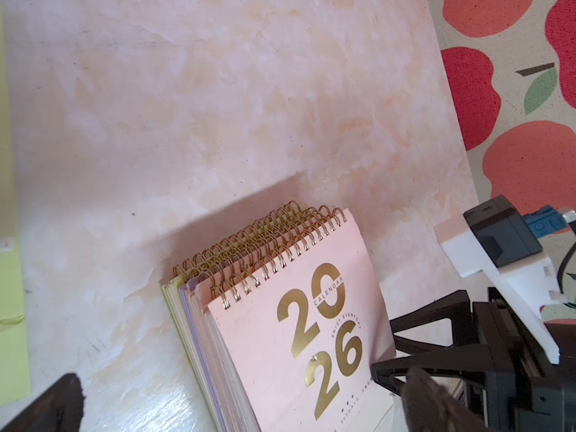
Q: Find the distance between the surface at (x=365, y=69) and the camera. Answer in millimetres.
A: The surface at (x=365, y=69) lies at roughly 418 mm from the camera.
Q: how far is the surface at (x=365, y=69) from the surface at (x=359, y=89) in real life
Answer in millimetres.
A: The actual distance between the surface at (x=359, y=89) and the surface at (x=365, y=69) is close to 34 mm.
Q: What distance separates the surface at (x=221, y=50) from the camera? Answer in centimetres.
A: Relative to the camera, the surface at (x=221, y=50) sits at a depth of 26.5 cm.
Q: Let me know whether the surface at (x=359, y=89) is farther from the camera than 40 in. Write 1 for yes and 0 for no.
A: 0
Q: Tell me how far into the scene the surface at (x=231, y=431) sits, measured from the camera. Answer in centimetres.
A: The surface at (x=231, y=431) sits 20.8 cm from the camera.
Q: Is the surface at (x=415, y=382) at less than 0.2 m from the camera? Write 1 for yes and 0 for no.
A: 1
